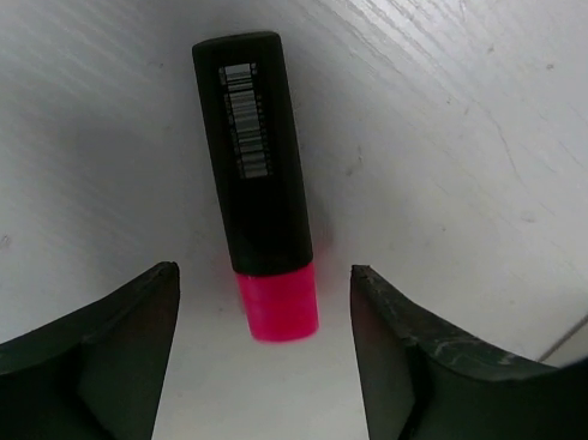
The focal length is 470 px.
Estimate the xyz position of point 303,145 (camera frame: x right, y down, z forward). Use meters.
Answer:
(0.003, -0.024, 0.152)

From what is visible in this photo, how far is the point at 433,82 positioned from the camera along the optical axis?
0.144 meters

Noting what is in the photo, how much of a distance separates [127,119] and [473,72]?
106 mm

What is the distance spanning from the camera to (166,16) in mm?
128

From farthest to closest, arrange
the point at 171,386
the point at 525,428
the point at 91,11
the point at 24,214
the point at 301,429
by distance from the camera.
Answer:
the point at 301,429 > the point at 171,386 > the point at 24,214 > the point at 91,11 > the point at 525,428

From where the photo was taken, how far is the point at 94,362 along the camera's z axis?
0.082 metres

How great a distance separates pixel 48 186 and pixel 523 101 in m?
0.155

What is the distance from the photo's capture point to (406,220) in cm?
17.0

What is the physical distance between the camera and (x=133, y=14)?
127 millimetres

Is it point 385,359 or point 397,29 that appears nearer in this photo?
point 385,359

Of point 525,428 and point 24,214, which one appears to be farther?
point 24,214

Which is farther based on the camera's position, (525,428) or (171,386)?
(171,386)

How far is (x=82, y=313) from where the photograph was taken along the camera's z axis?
9.8 centimetres

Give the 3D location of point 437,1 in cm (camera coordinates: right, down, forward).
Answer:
(4.0, -6.1, 13.2)

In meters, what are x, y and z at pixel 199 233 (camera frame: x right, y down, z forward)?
(-0.033, 0.005, 0.165)

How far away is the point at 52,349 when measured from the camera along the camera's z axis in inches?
3.07

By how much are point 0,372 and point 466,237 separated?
0.510ft

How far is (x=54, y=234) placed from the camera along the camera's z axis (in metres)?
0.160

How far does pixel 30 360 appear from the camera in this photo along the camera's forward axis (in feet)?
0.233

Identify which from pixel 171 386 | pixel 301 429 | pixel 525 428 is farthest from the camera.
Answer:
pixel 301 429

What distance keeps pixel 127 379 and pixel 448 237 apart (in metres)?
0.123

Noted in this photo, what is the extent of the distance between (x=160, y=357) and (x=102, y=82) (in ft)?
0.264
